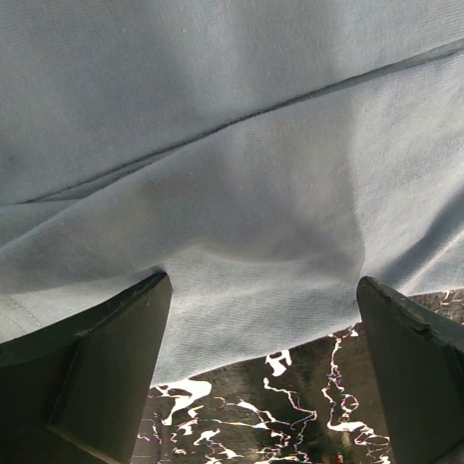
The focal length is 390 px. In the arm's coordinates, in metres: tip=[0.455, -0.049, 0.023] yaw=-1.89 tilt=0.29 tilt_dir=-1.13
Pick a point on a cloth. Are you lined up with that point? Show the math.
Cloth: pixel (270, 147)
Going straight down, the gripper lands at: (260, 278)
Offset right in the picture ~ 0.003 m
Offset up in the picture ~ 0.055 m
Picture right, in the arm's axes = (cos(yaw), sin(yaw)) = (cos(-1.89), sin(-1.89)) = (-0.314, -0.949)
Picture up, in the arm's axes = (-sin(yaw), cos(yaw)) = (0.949, -0.314)
Move = offset right * picture right + offset up * picture up = 0.003 * (-0.314, -0.949) + 0.055 * (0.949, -0.314) = (0.051, -0.020) m
Goal = tip + move = (0.455, -0.049) + (0.051, -0.020) = (0.506, -0.069) m
Distance to move = sqrt(0.051**2 + (-0.020)**2) = 0.055 m
Lined up (within 0.02 m)? 0.055 >= 0.02, so no
